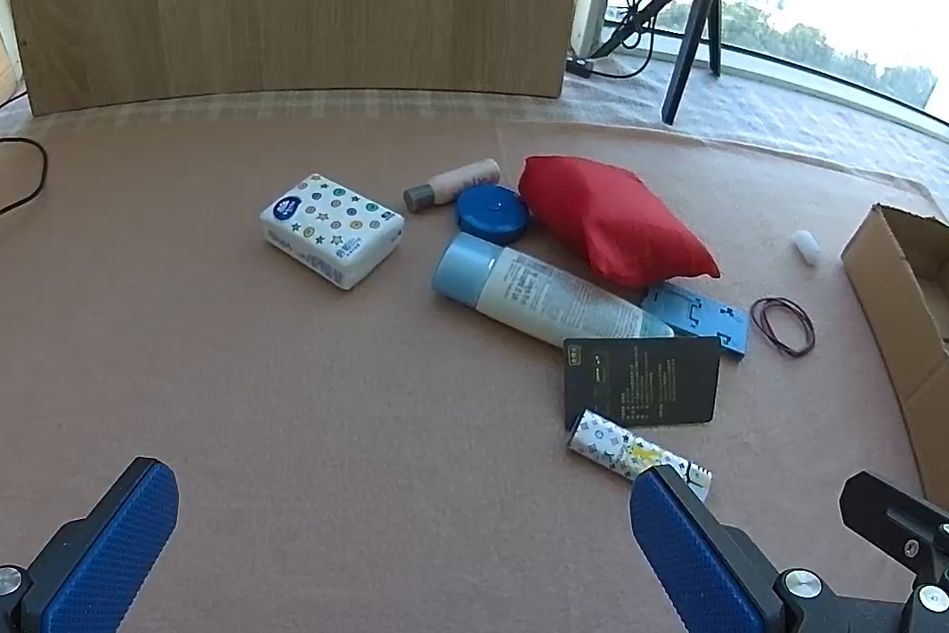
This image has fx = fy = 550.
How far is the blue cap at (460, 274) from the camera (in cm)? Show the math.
Physical span: about 3.8 cm
Edge pixels: (450, 297), (478, 238)
Span in pixels = sqrt((478 - 450)^2 + (297 - 238)^2) = 65 px
Depth = focal length * physical span / span in pixels = 550 * 3.8 / 65 = 32.2 cm
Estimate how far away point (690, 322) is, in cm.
30.8
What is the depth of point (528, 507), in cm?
24.3
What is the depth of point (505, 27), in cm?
43.8
